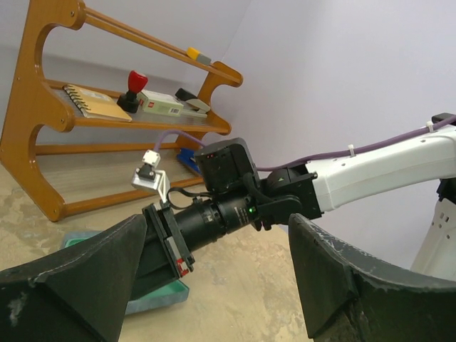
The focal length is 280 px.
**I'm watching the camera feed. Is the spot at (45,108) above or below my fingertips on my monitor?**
above

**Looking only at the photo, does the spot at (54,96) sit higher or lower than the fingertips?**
higher

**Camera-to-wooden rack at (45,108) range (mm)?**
400 millimetres

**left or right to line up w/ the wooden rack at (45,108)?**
left

